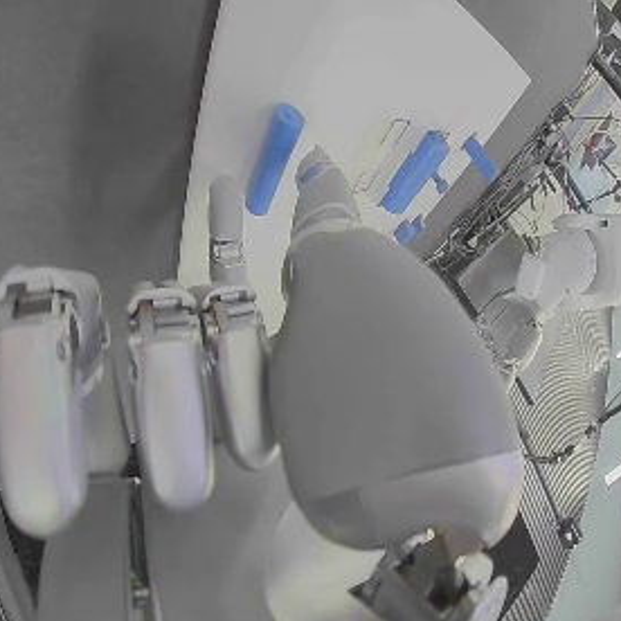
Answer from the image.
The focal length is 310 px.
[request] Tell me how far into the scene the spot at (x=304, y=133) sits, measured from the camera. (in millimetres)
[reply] 146 millimetres
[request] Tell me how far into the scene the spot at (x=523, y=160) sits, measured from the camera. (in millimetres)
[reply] 591 millimetres
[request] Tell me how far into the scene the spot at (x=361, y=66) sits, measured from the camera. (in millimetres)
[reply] 129 millimetres
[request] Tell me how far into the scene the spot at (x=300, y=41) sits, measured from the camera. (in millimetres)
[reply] 102 millimetres
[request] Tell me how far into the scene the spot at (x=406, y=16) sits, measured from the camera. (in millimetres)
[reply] 116 millimetres
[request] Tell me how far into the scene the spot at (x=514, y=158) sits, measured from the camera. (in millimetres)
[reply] 567 millimetres
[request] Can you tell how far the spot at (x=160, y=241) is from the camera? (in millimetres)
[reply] 156 millimetres
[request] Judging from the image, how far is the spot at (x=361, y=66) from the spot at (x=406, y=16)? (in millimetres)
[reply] 32 millimetres
